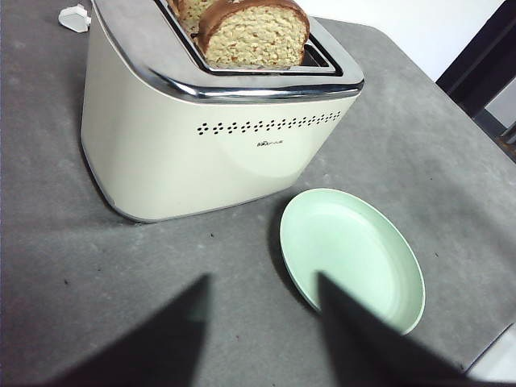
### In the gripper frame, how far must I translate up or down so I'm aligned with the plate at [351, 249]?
down by 16.7cm

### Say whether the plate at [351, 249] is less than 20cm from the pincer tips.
no

